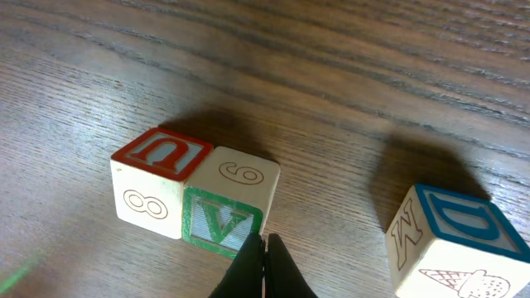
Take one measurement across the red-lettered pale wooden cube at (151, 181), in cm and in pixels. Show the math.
Actual size ≈ 4.0 cm
Edge pixels: (136, 224), (169, 131)
Size in pixels = √((169 − 136)² + (224 − 131)²) = 99 px
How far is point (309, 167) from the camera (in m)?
0.11
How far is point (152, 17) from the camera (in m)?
0.10
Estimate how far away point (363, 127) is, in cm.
9.8
